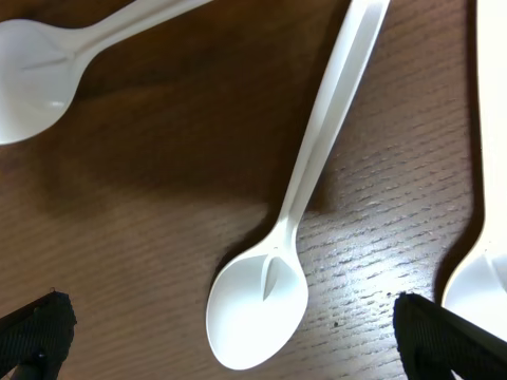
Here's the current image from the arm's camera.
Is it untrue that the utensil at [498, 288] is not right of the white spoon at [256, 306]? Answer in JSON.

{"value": "yes"}

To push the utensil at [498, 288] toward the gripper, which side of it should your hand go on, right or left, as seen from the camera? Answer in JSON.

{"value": "right"}

